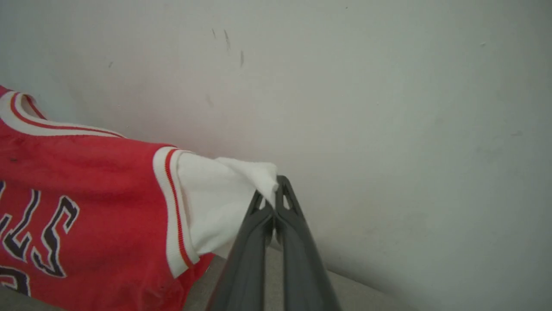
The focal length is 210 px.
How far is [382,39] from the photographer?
0.168m

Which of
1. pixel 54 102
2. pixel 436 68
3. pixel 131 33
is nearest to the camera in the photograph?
pixel 436 68

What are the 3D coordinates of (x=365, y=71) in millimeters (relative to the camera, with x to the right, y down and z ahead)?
(80, -73, 186)

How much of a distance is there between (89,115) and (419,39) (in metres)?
0.450

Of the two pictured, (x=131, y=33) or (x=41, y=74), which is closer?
(x=131, y=33)

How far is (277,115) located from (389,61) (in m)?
0.117

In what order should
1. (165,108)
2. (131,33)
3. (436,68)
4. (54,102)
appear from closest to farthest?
1. (436,68)
2. (131,33)
3. (165,108)
4. (54,102)

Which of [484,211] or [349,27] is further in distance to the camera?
[484,211]

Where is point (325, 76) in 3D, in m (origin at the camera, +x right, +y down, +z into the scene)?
(0.048, -0.073, 0.199)

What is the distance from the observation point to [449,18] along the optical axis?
148 millimetres

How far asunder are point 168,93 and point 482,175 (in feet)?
1.198

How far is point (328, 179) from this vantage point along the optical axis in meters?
0.278

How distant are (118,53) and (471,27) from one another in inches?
13.57

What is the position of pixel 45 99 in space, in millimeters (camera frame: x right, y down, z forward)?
(-393, -94, 348)

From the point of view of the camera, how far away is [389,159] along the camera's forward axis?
0.767 ft

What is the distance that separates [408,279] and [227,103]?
42.2 centimetres

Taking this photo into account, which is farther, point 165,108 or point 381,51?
point 165,108

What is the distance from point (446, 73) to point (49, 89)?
52.8 centimetres

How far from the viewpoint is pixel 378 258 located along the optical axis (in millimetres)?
357

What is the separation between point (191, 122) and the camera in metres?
0.285

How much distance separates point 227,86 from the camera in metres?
0.235

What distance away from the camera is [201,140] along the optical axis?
0.300 metres

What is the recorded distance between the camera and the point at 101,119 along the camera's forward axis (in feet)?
1.100
